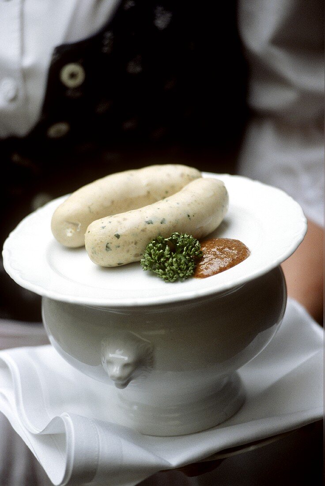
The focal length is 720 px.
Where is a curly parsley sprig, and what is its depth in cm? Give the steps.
Pixel: (172, 256)
Opposite edges: (140, 263), (200, 251)
Size in pixels = sqrt((200 - 140)**2 + (263 - 251)**2) = 61 px
True size ~ 4.0 cm
Depth = focal length * true size / size in pixels = 720 * 4.0 / 61 = 47.2 cm
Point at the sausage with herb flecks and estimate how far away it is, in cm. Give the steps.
Pixel: (116, 197)
Opposite edges: (51, 226), (194, 168)
Size in pixels = sqrt((194 - 51)**2 + (226 - 168)**2) = 154 px
True size ~ 11.2 cm
Depth = focal length * true size / size in pixels = 720 * 11.2 / 154 = 52.4 cm
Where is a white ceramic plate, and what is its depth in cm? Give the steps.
Pixel: (141, 286)
Opposite edges: (13, 277), (304, 228)
Size in pixels = sqrt((304 - 13)**2 + (277 - 228)**2) = 295 px
True size ~ 19.7 cm
Depth = focal length * true size / size in pixels = 720 * 19.7 / 295 = 48.1 cm
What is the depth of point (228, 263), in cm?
46.0
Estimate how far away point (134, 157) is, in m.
0.744
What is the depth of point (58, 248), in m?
0.518
